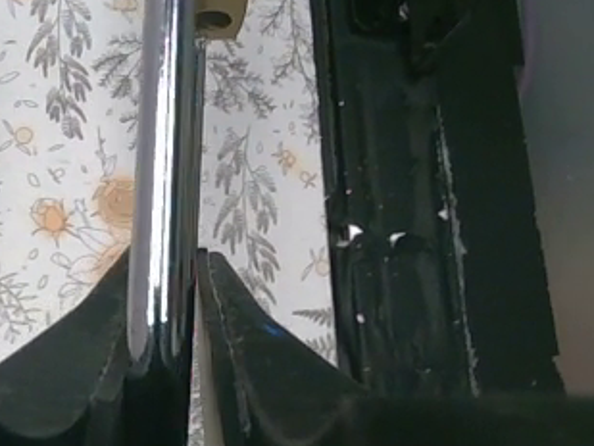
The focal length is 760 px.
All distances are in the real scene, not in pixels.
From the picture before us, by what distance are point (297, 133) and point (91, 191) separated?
122 mm

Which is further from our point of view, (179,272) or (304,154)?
(304,154)

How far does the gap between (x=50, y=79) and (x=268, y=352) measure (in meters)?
0.346

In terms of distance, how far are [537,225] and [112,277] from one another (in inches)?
15.28

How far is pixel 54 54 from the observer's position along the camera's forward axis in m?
0.403

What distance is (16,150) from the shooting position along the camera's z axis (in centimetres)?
38.5

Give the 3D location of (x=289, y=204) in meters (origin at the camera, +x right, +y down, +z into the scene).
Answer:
(-0.005, -0.011, 0.425)

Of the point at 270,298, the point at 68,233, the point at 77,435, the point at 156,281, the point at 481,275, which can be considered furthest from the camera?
the point at 481,275

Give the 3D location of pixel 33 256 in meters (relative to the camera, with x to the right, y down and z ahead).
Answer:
(-0.136, 0.018, 0.376)

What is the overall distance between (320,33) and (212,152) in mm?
106

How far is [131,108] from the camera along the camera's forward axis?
410mm

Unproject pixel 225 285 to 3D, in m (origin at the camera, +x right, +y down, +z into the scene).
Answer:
(-0.012, 0.010, 0.121)

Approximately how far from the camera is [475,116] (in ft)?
1.558

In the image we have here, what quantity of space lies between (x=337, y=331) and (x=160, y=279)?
336 mm

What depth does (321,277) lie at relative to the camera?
1.380 feet

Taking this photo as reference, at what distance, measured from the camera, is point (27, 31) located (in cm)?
40.1

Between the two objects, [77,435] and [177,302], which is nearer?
[77,435]

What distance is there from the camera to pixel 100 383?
0.082 m

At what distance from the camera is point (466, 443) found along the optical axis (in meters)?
0.034

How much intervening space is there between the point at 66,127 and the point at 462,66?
0.246 meters

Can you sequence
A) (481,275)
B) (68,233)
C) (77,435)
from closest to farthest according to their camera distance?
(77,435)
(68,233)
(481,275)

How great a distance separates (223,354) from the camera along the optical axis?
0.305 feet

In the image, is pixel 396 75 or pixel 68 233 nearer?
pixel 68 233
